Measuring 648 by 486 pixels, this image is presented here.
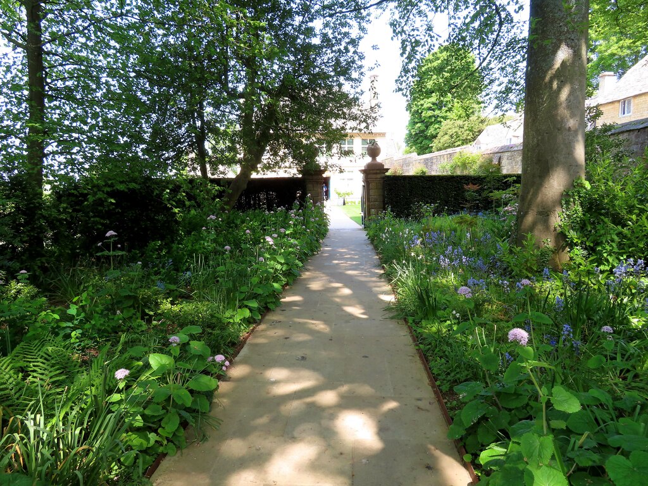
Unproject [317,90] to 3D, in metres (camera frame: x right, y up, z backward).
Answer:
(-0.15, 3.76, -10.01)

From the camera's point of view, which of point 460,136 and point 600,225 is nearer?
point 600,225

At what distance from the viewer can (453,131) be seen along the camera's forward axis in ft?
115

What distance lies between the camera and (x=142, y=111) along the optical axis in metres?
6.12

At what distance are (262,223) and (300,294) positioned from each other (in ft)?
12.9

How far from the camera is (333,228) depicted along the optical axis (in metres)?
14.8

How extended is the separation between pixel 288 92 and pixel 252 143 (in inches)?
59.1

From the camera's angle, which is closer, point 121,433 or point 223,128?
point 121,433

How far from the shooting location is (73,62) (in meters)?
5.77

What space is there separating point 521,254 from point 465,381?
8.79 feet

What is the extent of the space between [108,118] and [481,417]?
5.78m

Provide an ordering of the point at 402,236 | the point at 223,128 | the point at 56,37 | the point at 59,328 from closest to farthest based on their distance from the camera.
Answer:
the point at 59,328, the point at 56,37, the point at 402,236, the point at 223,128

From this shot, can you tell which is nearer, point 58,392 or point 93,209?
point 58,392

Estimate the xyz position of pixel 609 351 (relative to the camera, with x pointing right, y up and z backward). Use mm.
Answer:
(1873, -713, -2660)

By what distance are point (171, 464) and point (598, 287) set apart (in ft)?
13.5

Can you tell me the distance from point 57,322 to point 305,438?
2227mm

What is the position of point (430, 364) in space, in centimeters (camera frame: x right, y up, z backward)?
(87, -99, -330)

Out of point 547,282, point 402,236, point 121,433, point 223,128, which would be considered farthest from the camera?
point 223,128

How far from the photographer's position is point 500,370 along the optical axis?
105 inches

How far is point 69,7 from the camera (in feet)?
17.9

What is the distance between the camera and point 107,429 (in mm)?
1916

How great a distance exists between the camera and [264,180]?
13.8 metres

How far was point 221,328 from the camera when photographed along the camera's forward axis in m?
3.82
